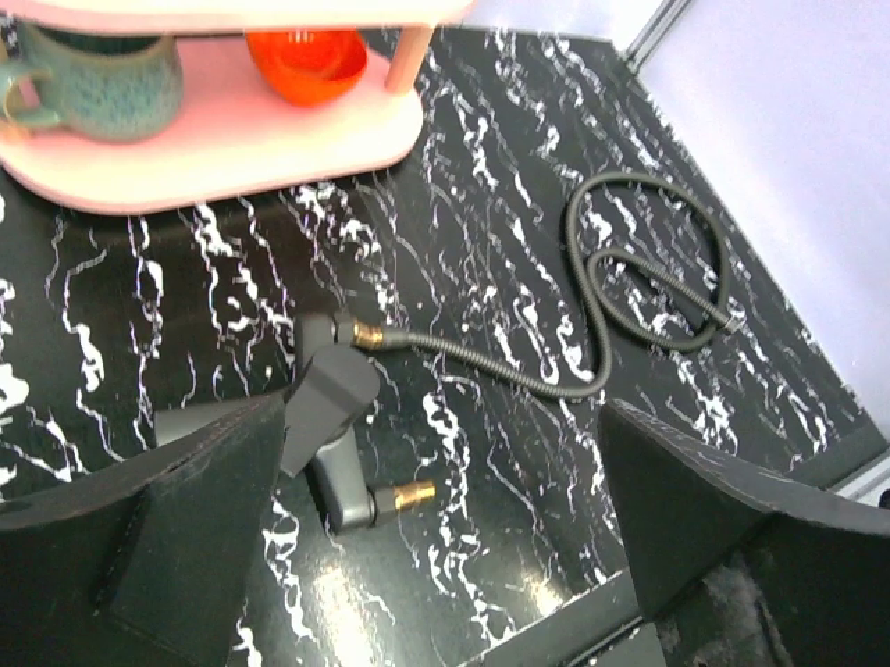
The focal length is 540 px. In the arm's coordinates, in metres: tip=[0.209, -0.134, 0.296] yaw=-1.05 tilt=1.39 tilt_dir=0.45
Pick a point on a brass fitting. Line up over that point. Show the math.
Brass fitting: pixel (412, 493)
Going straight down, the gripper lands at: (298, 548)
Error right in the image ≈ 0.075 m
Error up in the image ≈ 0.041 m
Image right, in the arm's axes = (cos(yaw), sin(yaw)) = (cos(-1.05), sin(-1.05)) = (0.498, -0.867)
Image up, in the arm's axes = (-sin(yaw), cos(yaw)) = (0.867, 0.498)
Move = error right × image right + error up × image up = 0.075 × (0.498, -0.867) + 0.041 × (0.867, 0.498) = (0.073, -0.045) m
Target = tip + move = (0.209, -0.134) + (0.073, -0.045) = (0.282, -0.179) m
Distance to move = √(0.073² + (-0.045)²) = 0.086 m
Lined up before the move (within 0.02 m)? 0.086 ≥ 0.02, so no
